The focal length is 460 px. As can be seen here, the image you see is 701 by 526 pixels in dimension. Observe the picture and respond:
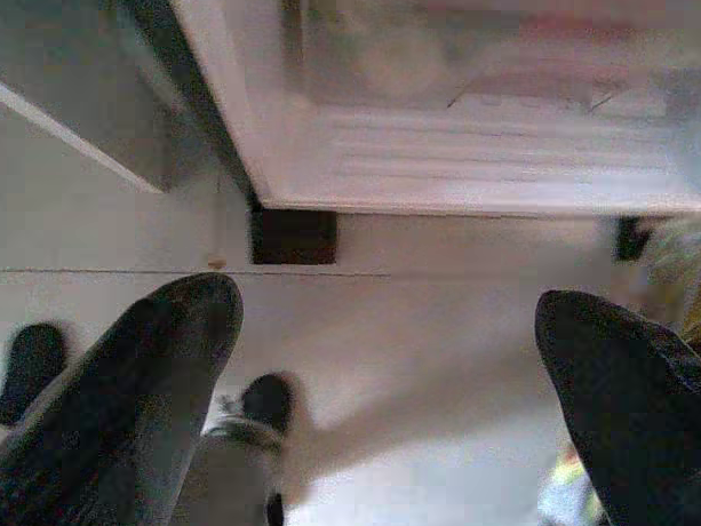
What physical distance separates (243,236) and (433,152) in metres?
0.274

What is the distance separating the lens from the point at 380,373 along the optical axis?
2.005ft

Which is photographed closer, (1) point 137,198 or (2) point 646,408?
(2) point 646,408

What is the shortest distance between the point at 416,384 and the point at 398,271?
0.152m

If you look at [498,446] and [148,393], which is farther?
[498,446]

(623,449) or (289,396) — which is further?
(289,396)

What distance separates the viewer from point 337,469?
591mm

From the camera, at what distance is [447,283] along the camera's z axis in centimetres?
61.7

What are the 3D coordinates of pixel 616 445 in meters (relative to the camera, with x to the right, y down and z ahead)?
(0.043, 0.029, 0.074)

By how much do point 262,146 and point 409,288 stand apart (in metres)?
0.331

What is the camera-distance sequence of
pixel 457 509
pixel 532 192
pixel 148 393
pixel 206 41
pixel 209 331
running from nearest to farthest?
pixel 148 393 → pixel 209 331 → pixel 206 41 → pixel 532 192 → pixel 457 509

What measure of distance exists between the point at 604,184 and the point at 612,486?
1.494 ft

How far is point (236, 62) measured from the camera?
0.217 meters

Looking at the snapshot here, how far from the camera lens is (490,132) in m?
0.447

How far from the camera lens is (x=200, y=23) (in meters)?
0.180

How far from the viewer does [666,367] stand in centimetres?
6.5

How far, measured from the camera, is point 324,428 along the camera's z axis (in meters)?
0.596

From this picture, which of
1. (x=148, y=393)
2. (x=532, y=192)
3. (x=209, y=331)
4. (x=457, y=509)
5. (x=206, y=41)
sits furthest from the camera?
(x=457, y=509)

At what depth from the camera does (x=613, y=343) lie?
0.247 ft

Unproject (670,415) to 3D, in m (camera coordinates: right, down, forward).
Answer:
(0.044, 0.021, 0.063)

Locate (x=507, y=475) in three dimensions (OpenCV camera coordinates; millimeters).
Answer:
(211, 286, 621)

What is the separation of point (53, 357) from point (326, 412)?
34.6cm

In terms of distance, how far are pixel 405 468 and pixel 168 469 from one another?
1.934 ft
